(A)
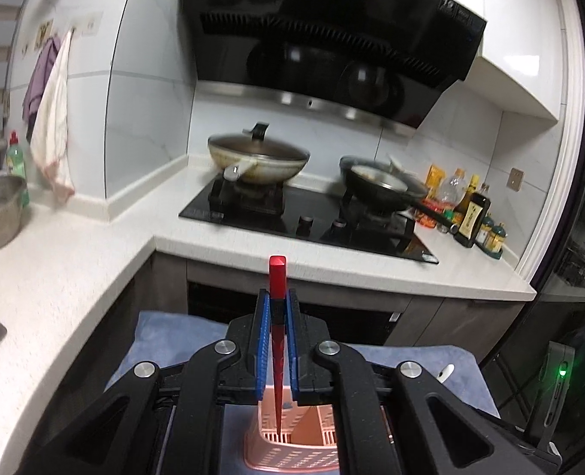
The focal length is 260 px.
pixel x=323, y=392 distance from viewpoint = 6.6cm
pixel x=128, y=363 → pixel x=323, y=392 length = 38.5cm
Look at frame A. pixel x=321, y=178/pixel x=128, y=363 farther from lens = pixel x=321, y=178
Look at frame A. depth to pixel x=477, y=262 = 81.5cm
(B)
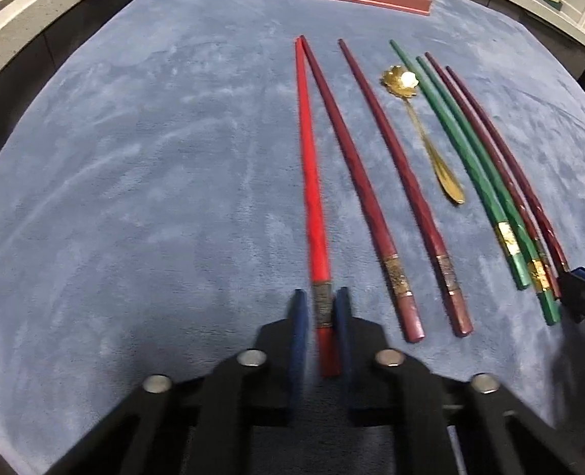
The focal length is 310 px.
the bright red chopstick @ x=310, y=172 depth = 15.7cm
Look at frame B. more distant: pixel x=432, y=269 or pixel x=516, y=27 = pixel x=516, y=27
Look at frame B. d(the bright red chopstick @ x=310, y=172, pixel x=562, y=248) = 17.3cm
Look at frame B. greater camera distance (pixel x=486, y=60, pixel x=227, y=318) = pixel x=486, y=60
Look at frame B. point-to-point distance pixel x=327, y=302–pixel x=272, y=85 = 14.5cm
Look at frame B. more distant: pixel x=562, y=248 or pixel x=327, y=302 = pixel x=562, y=248
